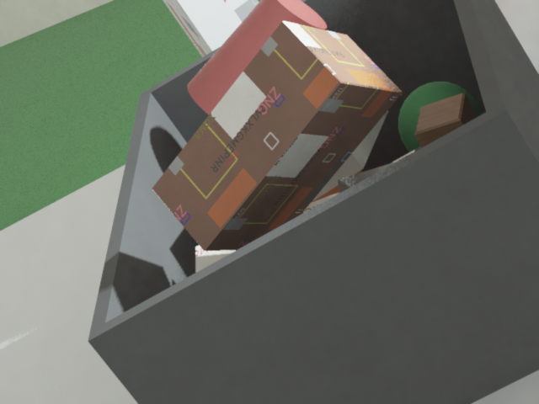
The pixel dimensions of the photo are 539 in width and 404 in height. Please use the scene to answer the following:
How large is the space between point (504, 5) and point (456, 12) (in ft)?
0.744

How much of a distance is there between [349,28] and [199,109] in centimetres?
14.8

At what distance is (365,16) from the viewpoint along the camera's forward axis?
128.5 cm

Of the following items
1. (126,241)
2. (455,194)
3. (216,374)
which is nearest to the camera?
(455,194)

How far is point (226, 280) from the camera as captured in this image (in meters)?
0.954

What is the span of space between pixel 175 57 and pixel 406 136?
2985 millimetres

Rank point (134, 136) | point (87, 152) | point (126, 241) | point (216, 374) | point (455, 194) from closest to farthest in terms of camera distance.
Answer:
point (455, 194), point (216, 374), point (126, 241), point (134, 136), point (87, 152)

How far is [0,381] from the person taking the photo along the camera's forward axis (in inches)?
57.32

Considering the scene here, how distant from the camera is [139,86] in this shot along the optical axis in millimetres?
4150

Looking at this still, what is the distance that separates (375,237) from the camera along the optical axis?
0.940 m

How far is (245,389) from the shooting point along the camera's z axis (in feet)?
3.250

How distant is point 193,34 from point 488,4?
12.92 inches

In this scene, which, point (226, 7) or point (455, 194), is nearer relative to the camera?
point (455, 194)

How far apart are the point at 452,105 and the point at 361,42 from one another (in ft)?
0.890

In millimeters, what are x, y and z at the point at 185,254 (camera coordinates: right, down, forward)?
(-65, 41, 1189)

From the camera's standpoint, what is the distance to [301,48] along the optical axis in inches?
38.36

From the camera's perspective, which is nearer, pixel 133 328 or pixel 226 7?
pixel 133 328

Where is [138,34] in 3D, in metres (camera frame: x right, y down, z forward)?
(-0.388, -0.496, 4.568)

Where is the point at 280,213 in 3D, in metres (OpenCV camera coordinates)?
(0.008, 0.008, 1.046)

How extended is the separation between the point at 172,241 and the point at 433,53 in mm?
291

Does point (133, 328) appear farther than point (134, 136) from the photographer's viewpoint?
No

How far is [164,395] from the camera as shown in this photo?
3.259 ft

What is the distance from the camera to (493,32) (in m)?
1.102
